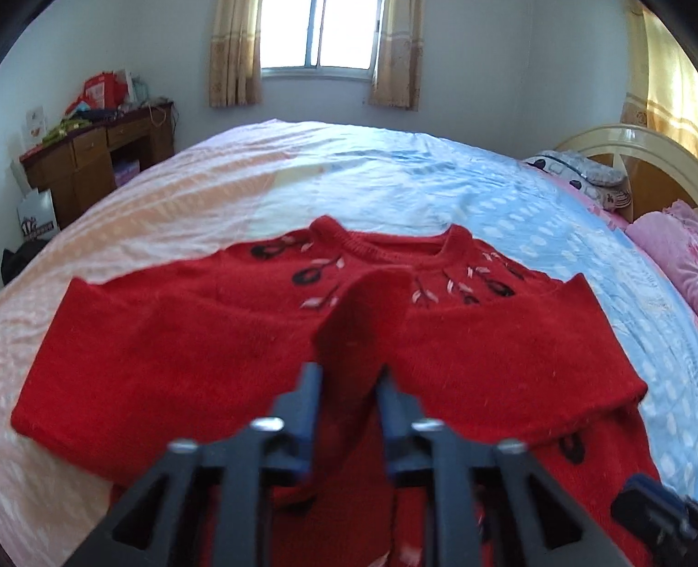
Which lies at the greater depth: the surface at x=324, y=496 or the surface at x=218, y=164?
surface at x=218, y=164
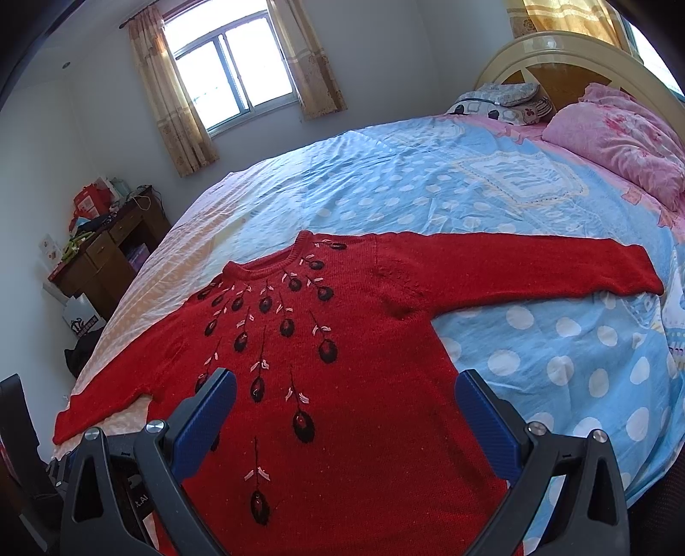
Which lies at the greater depth: the surface at x=308, y=318 or the surface at x=335, y=120?
surface at x=335, y=120
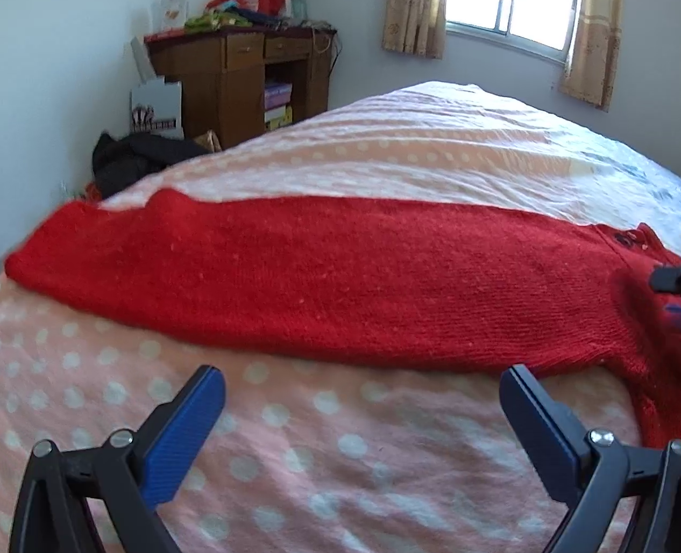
Which lies at the greater depth: the surface at x=432, y=47 or the surface at x=401, y=315?
surface at x=432, y=47
